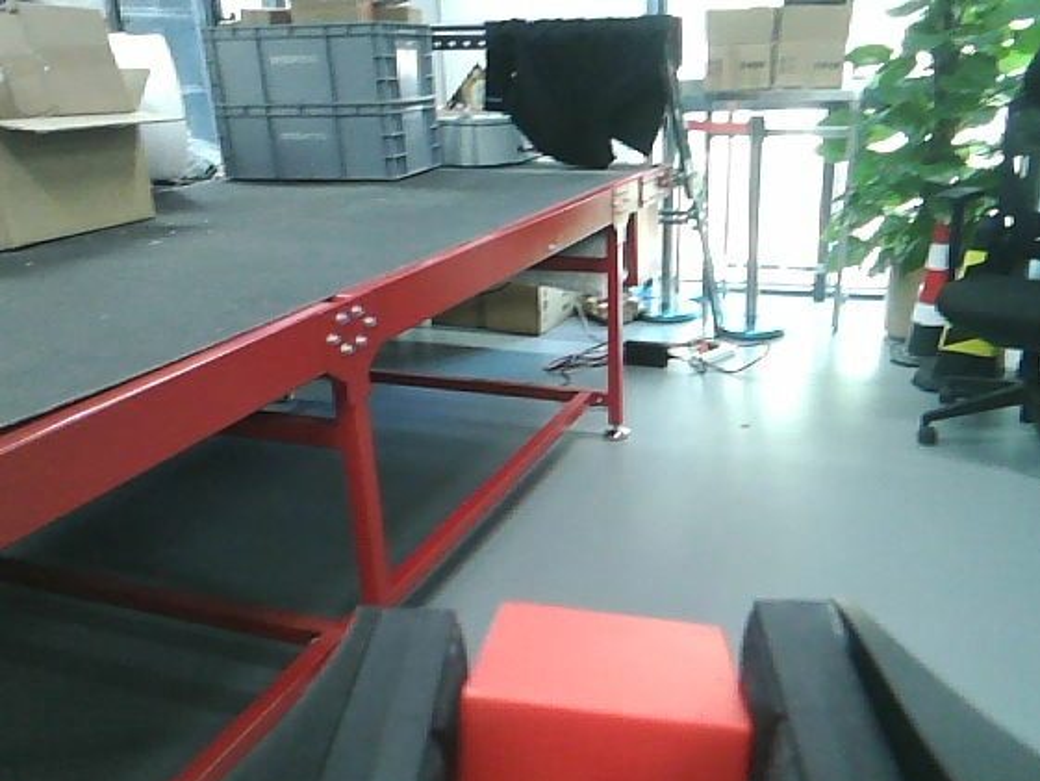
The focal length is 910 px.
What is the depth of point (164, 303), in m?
1.408
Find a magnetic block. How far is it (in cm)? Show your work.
Position in the image: (607, 722)
Endpoints: (461, 744), (746, 769)
Span in pixels = √((746 − 461)² + (769 − 744)²) = 286 px
Real span ≈ 2.9 cm
Distance = focal length × real span ÷ span in pixels = 910 × 2.9 ÷ 286 = 9.2 cm
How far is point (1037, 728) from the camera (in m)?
1.526
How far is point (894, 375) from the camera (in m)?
3.196
